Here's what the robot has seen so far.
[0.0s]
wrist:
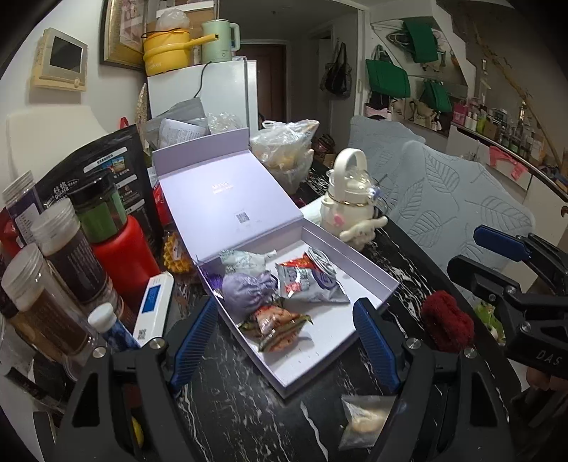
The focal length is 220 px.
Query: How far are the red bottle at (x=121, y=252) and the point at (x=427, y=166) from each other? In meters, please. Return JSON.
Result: {"estimate_m": 0.704}
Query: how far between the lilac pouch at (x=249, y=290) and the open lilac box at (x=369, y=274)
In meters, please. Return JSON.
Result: {"estimate_m": 0.194}
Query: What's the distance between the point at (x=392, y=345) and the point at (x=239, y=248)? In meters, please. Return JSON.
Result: {"estimate_m": 0.307}
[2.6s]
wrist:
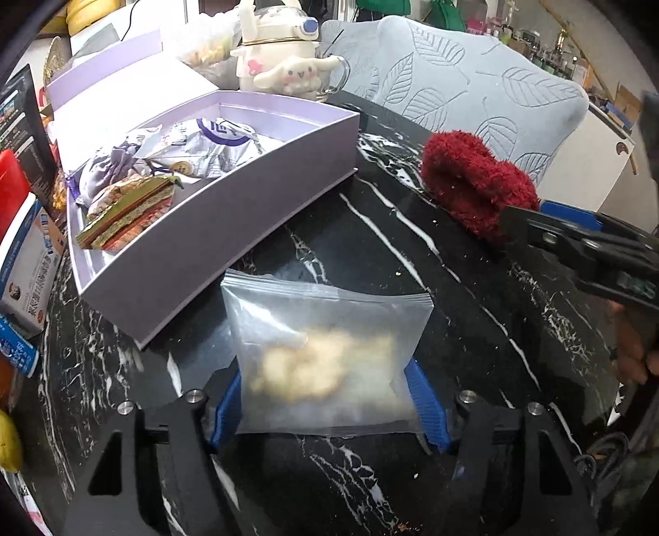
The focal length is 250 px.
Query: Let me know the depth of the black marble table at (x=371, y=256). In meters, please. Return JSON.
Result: {"estimate_m": 0.162}
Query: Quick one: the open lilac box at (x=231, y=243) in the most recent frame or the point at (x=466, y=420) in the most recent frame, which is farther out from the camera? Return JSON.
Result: {"estimate": "open lilac box at (x=231, y=243) in the most recent frame"}
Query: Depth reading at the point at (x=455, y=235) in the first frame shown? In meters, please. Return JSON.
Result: {"estimate_m": 0.425}
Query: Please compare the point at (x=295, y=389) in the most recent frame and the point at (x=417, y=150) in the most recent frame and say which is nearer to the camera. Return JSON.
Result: {"estimate": "point at (x=295, y=389) in the most recent frame"}
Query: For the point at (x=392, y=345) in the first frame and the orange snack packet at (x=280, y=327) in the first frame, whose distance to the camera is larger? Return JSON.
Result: {"estimate": "orange snack packet at (x=280, y=327) in the first frame"}
